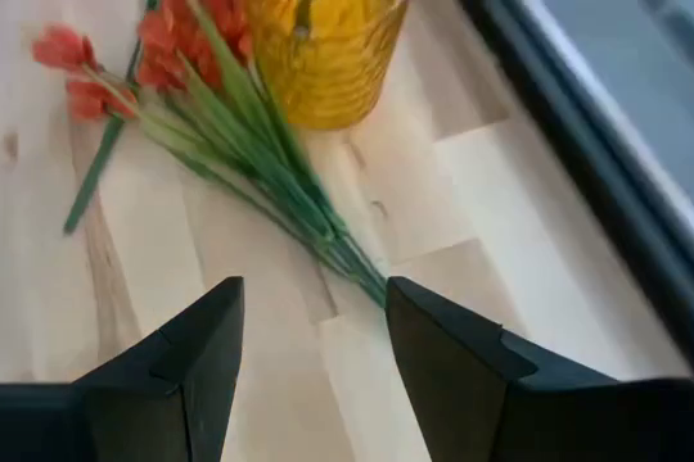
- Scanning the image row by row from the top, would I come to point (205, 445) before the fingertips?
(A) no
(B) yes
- (A)
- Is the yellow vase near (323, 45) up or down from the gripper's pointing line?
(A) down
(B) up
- (B)
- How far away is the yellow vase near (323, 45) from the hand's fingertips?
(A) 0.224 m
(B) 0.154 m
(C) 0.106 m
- (C)
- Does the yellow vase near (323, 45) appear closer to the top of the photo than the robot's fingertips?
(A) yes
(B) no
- (A)
